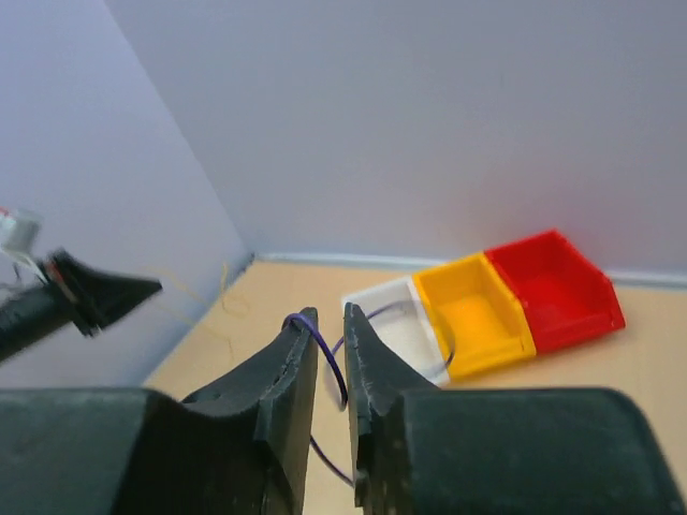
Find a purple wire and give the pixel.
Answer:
[336,370]

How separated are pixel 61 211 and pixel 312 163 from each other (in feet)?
1.44

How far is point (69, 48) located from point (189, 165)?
28.4 cm

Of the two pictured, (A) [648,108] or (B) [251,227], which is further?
(B) [251,227]

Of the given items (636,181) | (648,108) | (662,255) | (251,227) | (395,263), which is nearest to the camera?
(648,108)

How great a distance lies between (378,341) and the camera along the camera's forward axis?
10.7cm

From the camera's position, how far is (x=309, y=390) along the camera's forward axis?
0.12 meters

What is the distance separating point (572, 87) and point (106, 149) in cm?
75.0

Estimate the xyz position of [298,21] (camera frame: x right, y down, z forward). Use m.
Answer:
(-0.071, -0.361, 0.638)

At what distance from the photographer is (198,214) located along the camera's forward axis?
0.93 m

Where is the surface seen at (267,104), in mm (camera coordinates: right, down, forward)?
(-142, -284, 770)

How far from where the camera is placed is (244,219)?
1021 millimetres

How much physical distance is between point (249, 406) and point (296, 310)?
779mm

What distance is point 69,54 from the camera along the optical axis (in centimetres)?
69.4

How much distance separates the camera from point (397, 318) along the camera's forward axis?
72.1 centimetres

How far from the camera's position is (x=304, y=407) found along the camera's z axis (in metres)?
0.10

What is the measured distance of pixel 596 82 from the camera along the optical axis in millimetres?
516

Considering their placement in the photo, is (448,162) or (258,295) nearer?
(448,162)
